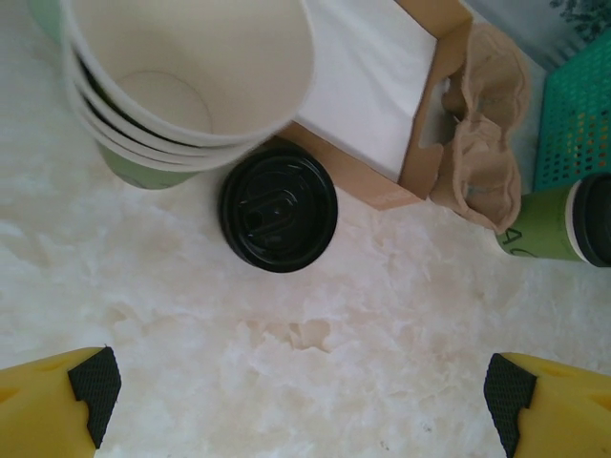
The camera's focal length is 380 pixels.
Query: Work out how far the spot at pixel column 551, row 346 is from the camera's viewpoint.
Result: 18.5 inches
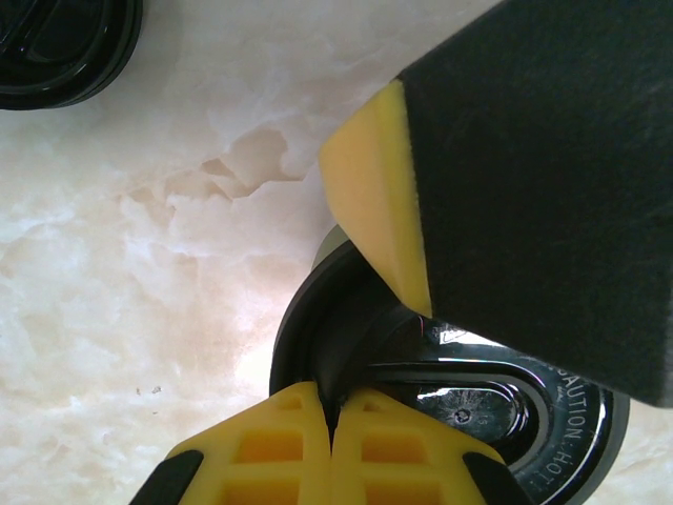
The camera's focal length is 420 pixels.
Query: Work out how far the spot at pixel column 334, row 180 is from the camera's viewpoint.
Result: 3.1 inches
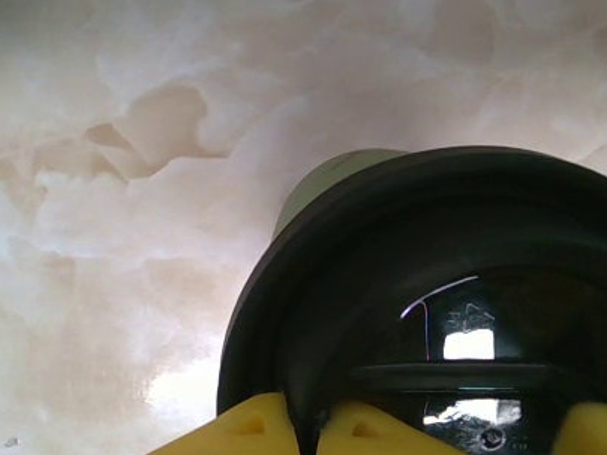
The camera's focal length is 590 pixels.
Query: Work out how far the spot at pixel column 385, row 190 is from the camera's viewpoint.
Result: 3.5 inches
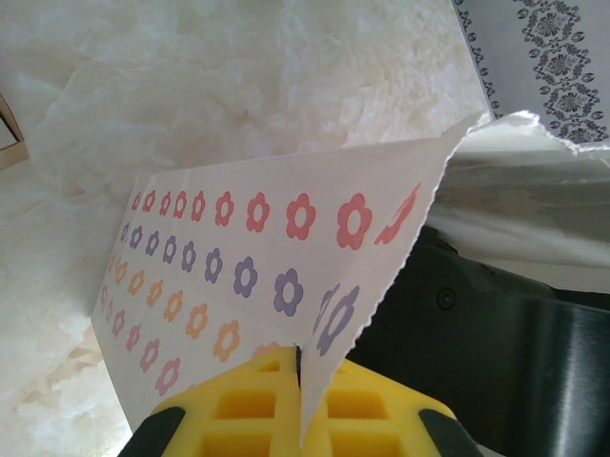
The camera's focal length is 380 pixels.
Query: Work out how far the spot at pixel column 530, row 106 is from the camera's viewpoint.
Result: 23.7 inches
